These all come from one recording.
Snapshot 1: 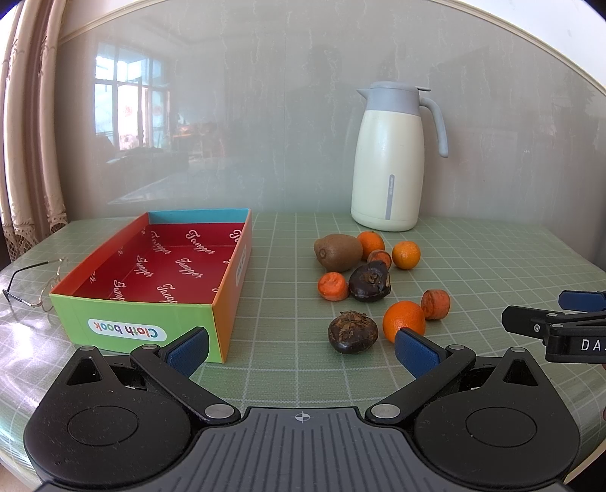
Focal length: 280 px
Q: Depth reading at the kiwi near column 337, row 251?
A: Looking through the camera, the kiwi near column 337, row 251 is about 33.3 cm away.
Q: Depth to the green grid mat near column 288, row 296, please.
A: The distance from the camera to the green grid mat near column 288, row 296 comes out to 30.7 cm.
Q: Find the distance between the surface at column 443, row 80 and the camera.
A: The distance between the lens and the surface at column 443, row 80 is 47.4 cm.
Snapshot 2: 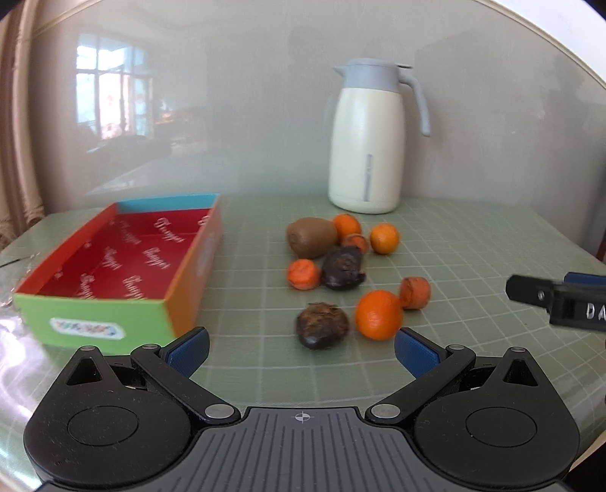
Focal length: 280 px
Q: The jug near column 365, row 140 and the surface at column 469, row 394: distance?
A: In the real scene, the jug near column 365, row 140 and the surface at column 469, row 394 are separated by 42.3 cm, point to point.
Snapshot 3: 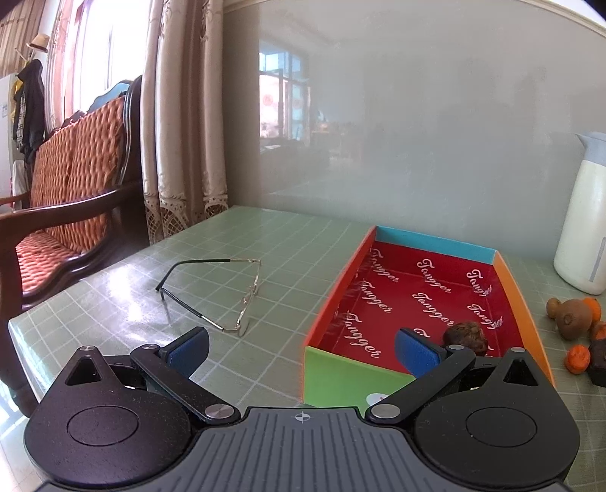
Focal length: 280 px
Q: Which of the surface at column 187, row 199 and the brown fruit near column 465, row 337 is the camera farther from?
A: Between the surface at column 187, row 199 and the brown fruit near column 465, row 337, the object deeper in the scene is the surface at column 187, row 199.
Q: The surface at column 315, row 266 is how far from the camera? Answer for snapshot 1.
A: The surface at column 315, row 266 sits 37.2 cm from the camera.
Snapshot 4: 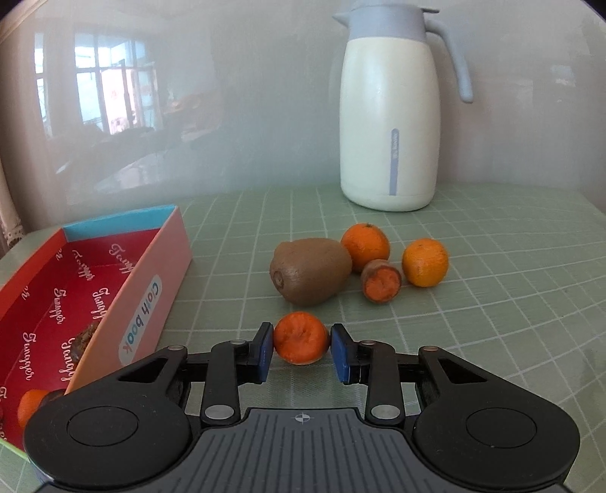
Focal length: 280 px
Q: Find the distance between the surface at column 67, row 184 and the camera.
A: The distance from the camera to the surface at column 67, row 184 is 42.5 cm.
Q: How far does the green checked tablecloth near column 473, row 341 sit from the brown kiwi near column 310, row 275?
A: As the crow flies, the brown kiwi near column 310, row 275 to the green checked tablecloth near column 473, row 341 is 12.5 cm.
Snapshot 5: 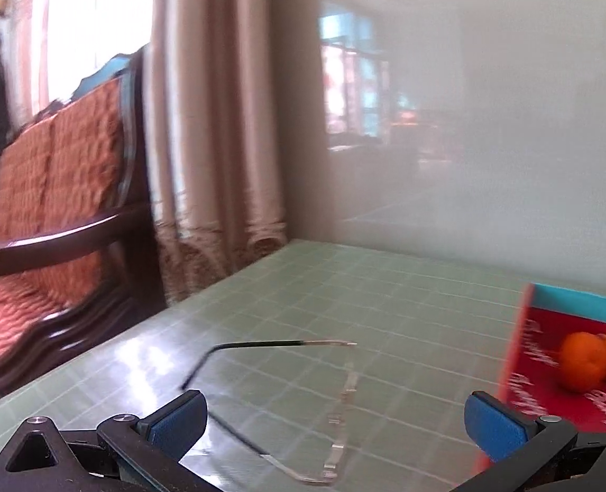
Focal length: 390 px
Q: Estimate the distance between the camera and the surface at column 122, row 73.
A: The surface at column 122, row 73 appears at a camera distance of 69.3 cm.
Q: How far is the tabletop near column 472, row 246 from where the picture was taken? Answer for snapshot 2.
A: Seen from the camera, the tabletop near column 472, row 246 lies at a depth of 37.8 cm.
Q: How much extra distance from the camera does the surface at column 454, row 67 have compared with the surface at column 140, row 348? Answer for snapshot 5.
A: The surface at column 454, row 67 is more remote from the camera than the surface at column 140, row 348 by 13.4 cm.
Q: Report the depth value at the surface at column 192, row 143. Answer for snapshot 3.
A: From where the picture was taken, the surface at column 192, row 143 is about 59.9 cm away.
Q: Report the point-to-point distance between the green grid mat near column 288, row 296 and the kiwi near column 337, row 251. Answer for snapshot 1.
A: The segment joining the green grid mat near column 288, row 296 and the kiwi near column 337, row 251 has a length of 7.9 cm.
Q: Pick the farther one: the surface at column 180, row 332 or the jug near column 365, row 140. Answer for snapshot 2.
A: Of the surface at column 180, row 332 and the jug near column 365, row 140, the one farther from the camera is the jug near column 365, row 140.
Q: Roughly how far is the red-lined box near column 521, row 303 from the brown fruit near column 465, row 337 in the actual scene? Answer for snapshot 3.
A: A string stretched from the red-lined box near column 521, row 303 to the brown fruit near column 465, row 337 would measure 6.5 cm.
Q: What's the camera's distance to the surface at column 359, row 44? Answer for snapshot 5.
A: The photo places the surface at column 359, row 44 at a depth of 53.5 cm.
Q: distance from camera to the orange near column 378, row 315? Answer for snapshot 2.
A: The camera sees the orange near column 378, row 315 at a depth of 20.7 cm.
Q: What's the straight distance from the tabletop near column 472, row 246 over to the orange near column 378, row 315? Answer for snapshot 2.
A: Between the tabletop near column 472, row 246 and the orange near column 378, row 315, the distance is 27.4 cm.
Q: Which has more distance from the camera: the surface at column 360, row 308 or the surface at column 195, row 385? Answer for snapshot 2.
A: Measured from the camera, the farther of the surface at column 195, row 385 and the surface at column 360, row 308 is the surface at column 360, row 308.
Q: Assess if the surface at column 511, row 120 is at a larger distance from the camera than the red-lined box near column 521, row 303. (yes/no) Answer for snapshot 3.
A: Yes.
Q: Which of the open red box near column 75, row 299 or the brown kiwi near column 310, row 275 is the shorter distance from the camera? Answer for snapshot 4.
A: Between the open red box near column 75, row 299 and the brown kiwi near column 310, row 275, the lens is nearest to the brown kiwi.
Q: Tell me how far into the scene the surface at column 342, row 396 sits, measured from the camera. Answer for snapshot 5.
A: The distance from the camera to the surface at column 342, row 396 comes out to 25.7 cm.
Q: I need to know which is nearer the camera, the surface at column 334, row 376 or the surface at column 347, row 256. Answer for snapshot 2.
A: When the surface at column 334, row 376 and the surface at column 347, row 256 are compared by distance to the camera, the closer is the surface at column 334, row 376.
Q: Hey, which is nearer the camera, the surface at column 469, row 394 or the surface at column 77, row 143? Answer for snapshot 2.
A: Between the surface at column 469, row 394 and the surface at column 77, row 143, the one more in the foreground is the surface at column 469, row 394.
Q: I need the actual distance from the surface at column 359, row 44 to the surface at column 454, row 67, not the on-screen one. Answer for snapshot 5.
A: The estimated distance from the surface at column 454, row 67 to the surface at column 359, row 44 is 15.0 cm.
